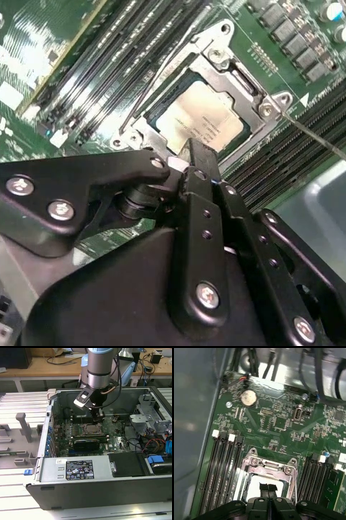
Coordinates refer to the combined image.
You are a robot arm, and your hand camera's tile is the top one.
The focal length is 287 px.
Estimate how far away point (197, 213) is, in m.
0.092
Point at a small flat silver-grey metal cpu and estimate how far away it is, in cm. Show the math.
Location: (199, 115)
Endpoints: (172, 150), (227, 98)
Apparent size = √((227 - 172)² + (150 - 98)²) = 76 px
Real size ≈ 4.7 cm
Distance from the camera = focal length × real size / apparent size = 287 × 4.7 / 76 = 17.7 cm
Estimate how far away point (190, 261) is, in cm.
7.1
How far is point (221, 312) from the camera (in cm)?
6.2
